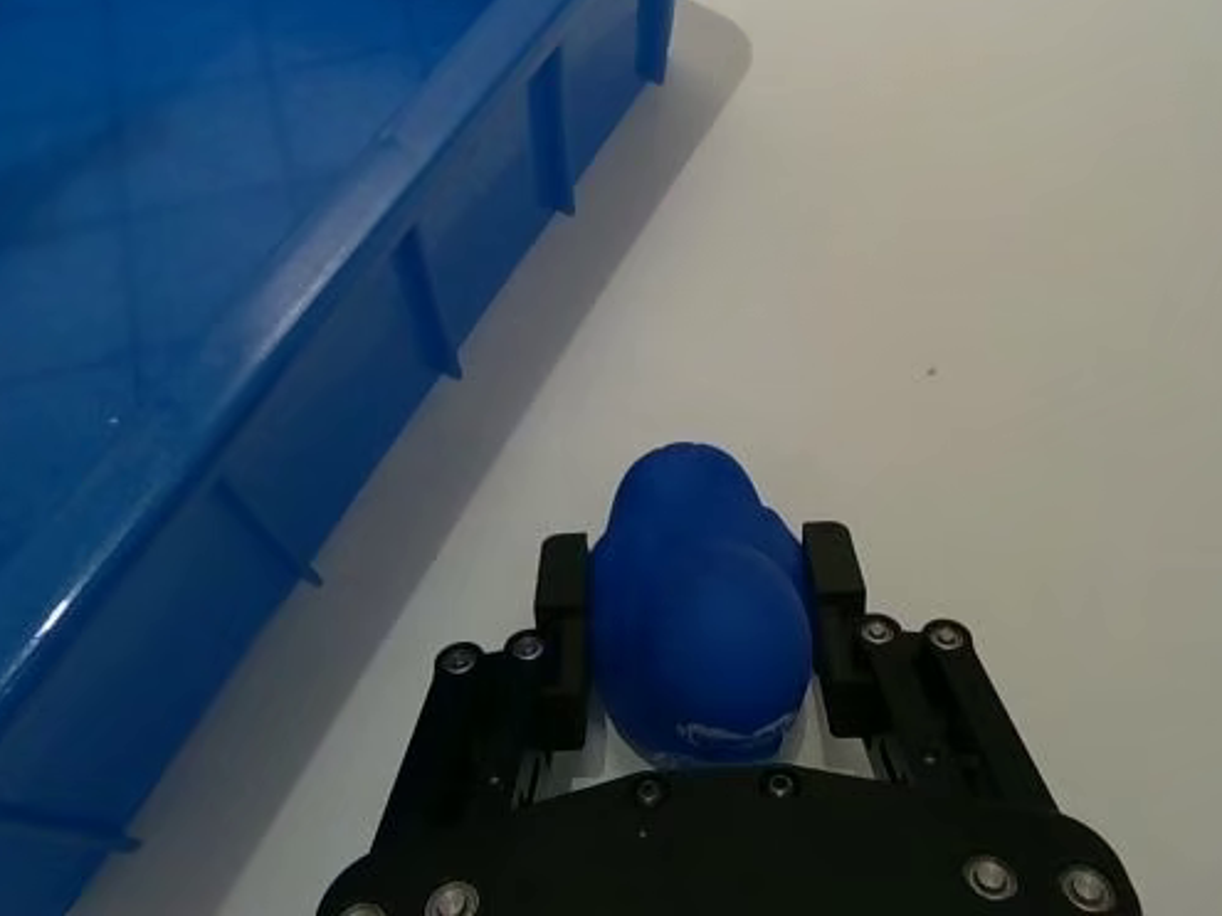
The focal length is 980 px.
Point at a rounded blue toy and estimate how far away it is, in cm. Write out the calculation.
Location: (704, 606)
Endpoints: (593, 603), (806, 603)
Span in the image = 806 - 593 = 213 px
Physical span: about 3.4 cm
Distance = focal length * physical span / span in the image = 980 * 3.4 / 213 = 15.6 cm
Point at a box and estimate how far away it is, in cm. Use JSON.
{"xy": [354, 250], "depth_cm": 13.4}
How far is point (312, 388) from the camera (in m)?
0.149
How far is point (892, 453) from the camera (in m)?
0.202
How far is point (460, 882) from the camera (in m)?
0.101
